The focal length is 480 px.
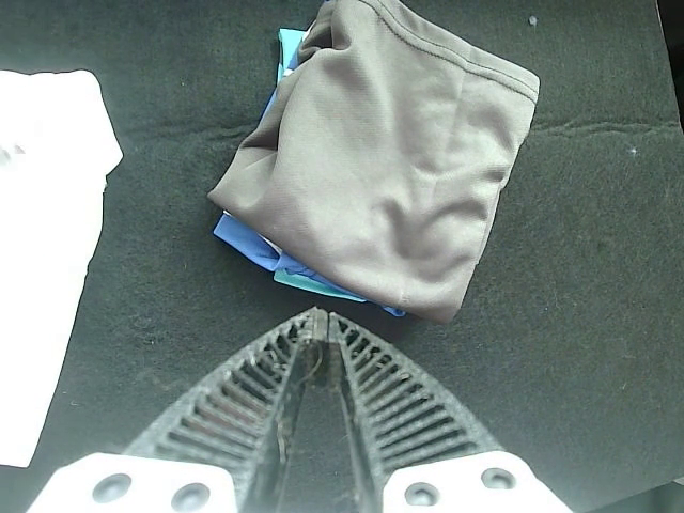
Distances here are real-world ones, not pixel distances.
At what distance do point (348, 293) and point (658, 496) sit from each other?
0.327m

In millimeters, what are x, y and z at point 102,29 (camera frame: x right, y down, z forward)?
(-149, -139, 308)

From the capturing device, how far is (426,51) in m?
0.301

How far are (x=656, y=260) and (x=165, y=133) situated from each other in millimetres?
416

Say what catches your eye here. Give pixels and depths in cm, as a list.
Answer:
- blue shirt (244, 238): 29.6 cm
- teal shirt (286, 48): 33.0 cm
- folded gray shirt (397, 182): 29.8 cm

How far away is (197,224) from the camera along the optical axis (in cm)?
30.9

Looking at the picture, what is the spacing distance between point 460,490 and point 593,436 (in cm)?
38.4

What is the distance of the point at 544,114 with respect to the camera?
0.410m

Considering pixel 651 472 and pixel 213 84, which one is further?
pixel 651 472

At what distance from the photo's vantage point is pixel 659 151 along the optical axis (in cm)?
44.4

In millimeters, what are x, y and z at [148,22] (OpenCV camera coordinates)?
(-123, -148, 317)

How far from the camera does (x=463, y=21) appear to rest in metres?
0.396

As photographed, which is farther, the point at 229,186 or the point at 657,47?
the point at 657,47

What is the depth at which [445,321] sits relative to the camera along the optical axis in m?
0.297

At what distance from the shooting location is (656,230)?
0.431 metres

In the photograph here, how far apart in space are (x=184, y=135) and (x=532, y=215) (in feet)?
0.897

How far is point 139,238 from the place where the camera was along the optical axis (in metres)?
0.298

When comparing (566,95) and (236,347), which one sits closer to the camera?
(236,347)
